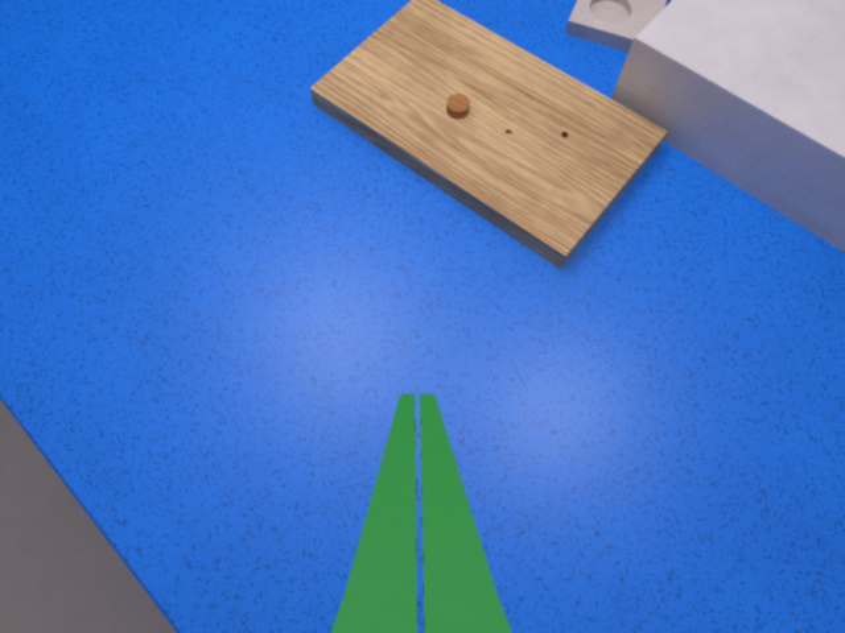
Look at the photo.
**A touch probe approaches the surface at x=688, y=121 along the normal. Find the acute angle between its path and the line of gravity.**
90°.

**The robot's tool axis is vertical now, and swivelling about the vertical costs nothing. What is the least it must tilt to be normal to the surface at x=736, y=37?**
0°.

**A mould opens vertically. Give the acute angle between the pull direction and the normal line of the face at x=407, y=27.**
0°.

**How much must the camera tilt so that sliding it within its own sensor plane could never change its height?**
24°.

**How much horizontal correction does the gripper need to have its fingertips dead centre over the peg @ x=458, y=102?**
0.25 m.

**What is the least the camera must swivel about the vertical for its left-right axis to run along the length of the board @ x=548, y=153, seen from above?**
39°.

